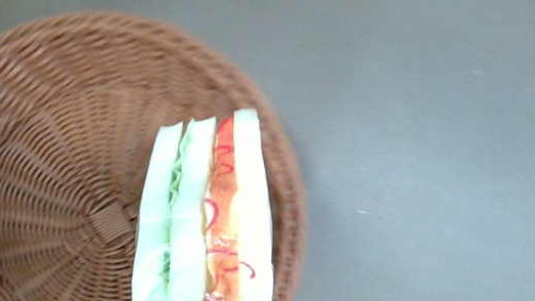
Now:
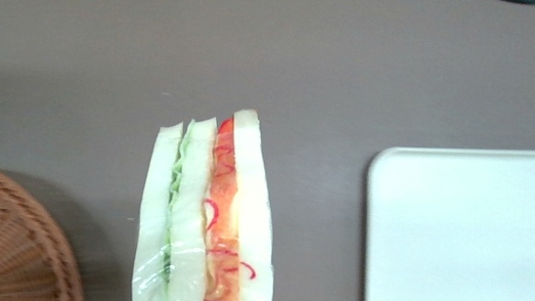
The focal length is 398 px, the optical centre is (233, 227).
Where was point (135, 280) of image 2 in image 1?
moved
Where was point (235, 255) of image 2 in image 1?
moved
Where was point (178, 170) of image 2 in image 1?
moved
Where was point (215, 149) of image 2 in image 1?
moved
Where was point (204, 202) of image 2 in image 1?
moved
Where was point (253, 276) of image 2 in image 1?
moved
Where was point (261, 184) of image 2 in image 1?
moved
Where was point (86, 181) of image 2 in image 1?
[328, 143]
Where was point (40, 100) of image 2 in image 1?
[316, 15]
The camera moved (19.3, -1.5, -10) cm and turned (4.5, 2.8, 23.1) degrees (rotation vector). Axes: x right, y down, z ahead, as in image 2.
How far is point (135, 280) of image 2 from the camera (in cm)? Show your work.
Match in image 1: it moved, so can't triangulate
Estimated depth: about 14.1 cm
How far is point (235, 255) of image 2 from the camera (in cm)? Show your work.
Match in image 1: it moved, so can't triangulate
Estimated depth: about 14.0 cm
